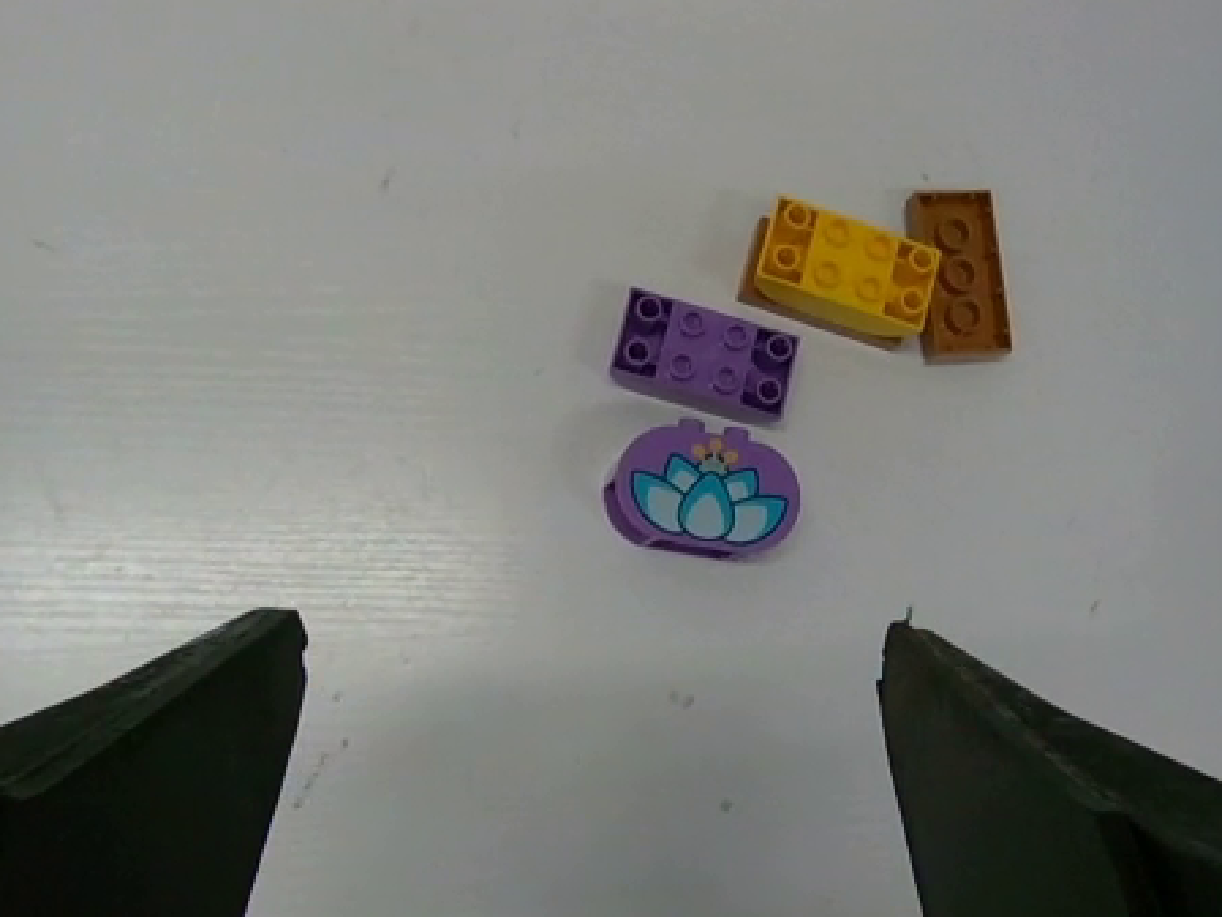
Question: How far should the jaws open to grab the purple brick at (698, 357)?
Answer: 3.5 centimeters

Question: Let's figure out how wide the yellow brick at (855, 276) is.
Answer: 3.6 centimeters

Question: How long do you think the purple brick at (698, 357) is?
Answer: 6.2 centimeters

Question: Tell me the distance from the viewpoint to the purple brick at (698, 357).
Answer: 37.1 centimeters

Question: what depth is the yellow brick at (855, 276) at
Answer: 37.4 centimeters

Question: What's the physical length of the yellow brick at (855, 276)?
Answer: 6.2 centimeters

